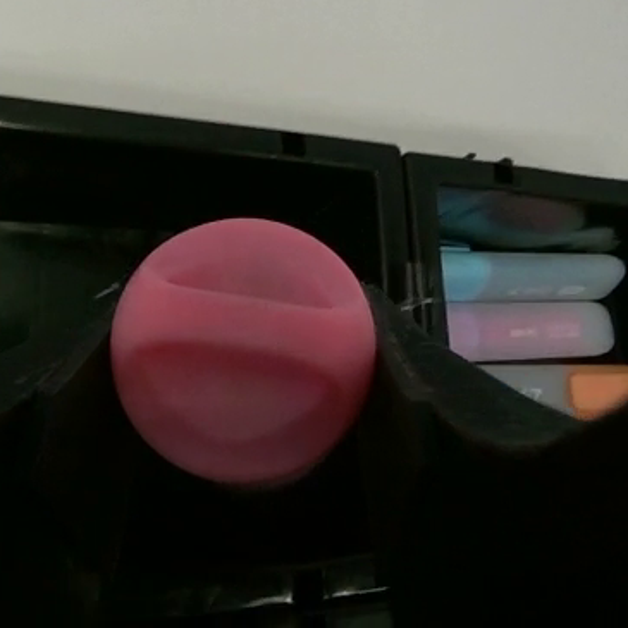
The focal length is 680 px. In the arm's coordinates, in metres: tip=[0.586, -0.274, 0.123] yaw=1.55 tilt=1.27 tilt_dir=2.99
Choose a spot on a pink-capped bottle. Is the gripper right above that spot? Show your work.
Pink-capped bottle: at (243, 350)
Going straight down, the gripper lands at: (249, 296)
Error right in the picture ≈ -0.014 m
Error up in the picture ≈ -0.018 m
Picture right, in the arm's axes = (cos(yaw), sin(yaw)) = (cos(1.55), sin(1.55)) = (0.021, 1.000)
Picture up, in the arm's axes = (-sin(yaw), cos(yaw)) = (-1.000, 0.021)
Move = error right · picture right + error up · picture up = -0.014 · (0.021, 1.000) + (-0.018) · (-1.000, 0.021) = (0.018, -0.014) m
Target = tip + move = (0.586, -0.274) + (0.018, -0.014) = (0.604, -0.288) m
Length of the move = √(0.018² + (-0.014)²) = 0.023 m
Lined up (within 0.02 m)? 0.023 ≥ 0.02, so no
